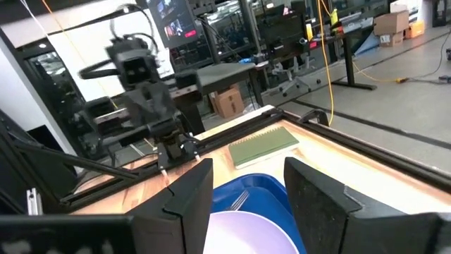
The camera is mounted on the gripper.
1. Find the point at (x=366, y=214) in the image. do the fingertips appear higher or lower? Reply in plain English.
In the image, the fingertips appear higher than the point at (x=366, y=214).
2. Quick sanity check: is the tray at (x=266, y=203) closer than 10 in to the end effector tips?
No
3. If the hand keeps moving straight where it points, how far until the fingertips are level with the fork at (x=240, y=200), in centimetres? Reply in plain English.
Moving straight along its axis, the tool tip reaches the level of the fork at (x=240, y=200) after 27.8 cm.
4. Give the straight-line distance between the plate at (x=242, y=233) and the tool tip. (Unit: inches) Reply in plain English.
Measured at the fingertips, my distance to the plate at (x=242, y=233) is 12.0 in.
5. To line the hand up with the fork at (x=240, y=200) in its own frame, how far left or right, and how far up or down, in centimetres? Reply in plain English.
The in-plane displacement from the gripper axis to the fork at (x=240, y=200) amounts to 1.0 cm to the right and 24.2 cm down.
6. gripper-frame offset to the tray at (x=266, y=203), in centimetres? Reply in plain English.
The fingertips will meet the tray at (x=266, y=203) after a gripper-frame move of 5.9 cm to the right, 23.7 cm down and 26.3 cm forward.
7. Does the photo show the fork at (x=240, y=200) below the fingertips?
Yes.
